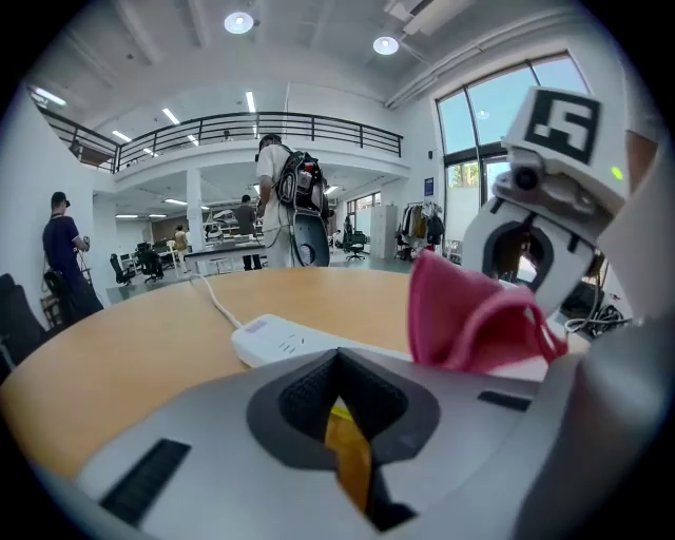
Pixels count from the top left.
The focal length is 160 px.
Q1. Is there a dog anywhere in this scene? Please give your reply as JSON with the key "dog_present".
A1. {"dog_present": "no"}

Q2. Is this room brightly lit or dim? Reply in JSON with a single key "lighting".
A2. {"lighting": "bright"}

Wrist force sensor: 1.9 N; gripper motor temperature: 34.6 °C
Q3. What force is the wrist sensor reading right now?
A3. 1.9 N

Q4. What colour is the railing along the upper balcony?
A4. The balcony railing is black.

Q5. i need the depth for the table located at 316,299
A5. 0.33 metres

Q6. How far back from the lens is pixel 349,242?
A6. 6.11 metres

